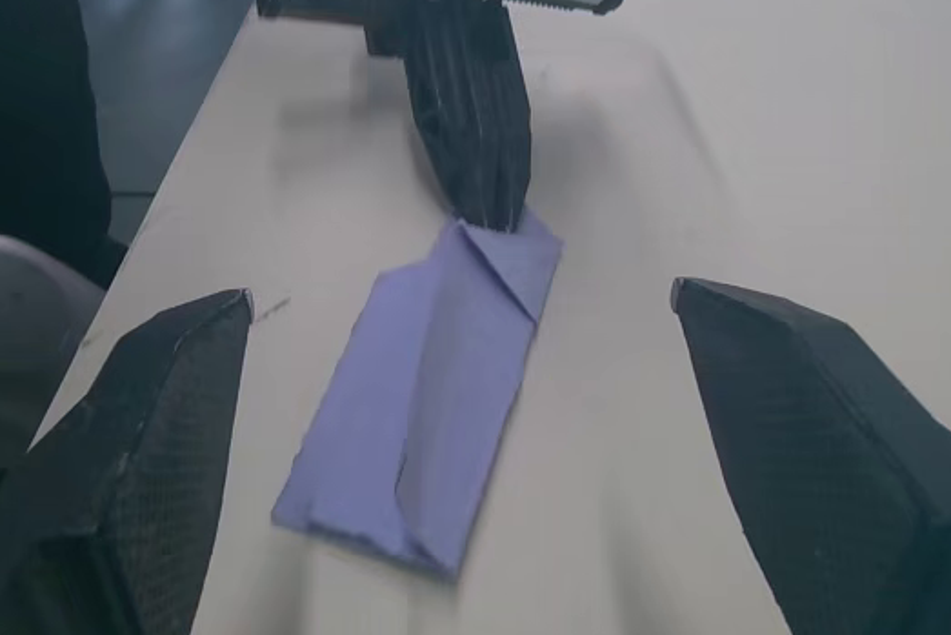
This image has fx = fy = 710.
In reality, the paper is 43 millimeters wide.
